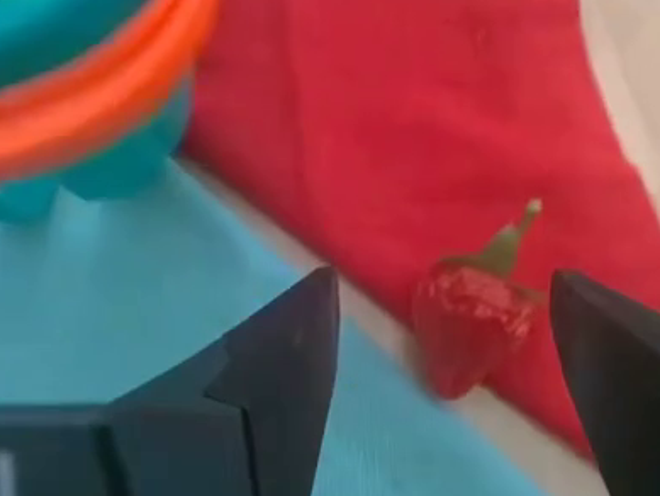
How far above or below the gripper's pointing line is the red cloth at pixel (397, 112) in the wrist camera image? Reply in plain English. You need 0.021 m up.
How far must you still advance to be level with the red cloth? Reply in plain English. The red cloth: 0.090 m.
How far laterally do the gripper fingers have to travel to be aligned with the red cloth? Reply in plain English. Estimate: 0.006 m to the left.
